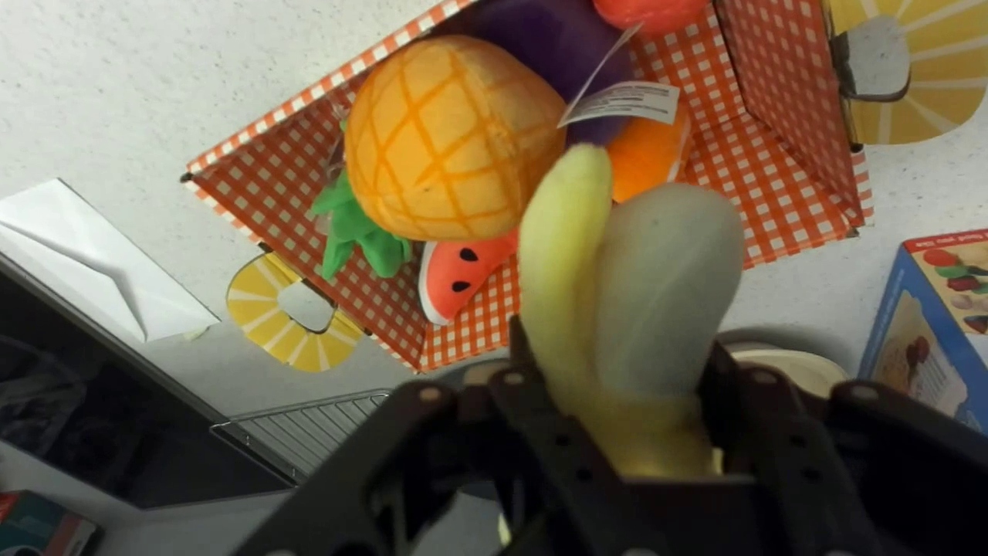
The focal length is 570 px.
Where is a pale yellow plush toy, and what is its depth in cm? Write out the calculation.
Location: (629, 269)
Endpoints: (521, 299), (717, 326)
Span in pixels = √((717 - 521)² + (326 - 299)²) = 198 px
Real span ≈ 4.7 cm
Depth = focal length · real span / span in pixels = 570 · 4.7 / 198 = 13.5 cm
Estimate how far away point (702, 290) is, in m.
0.129
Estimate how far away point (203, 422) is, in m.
0.619
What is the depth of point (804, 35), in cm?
21.4
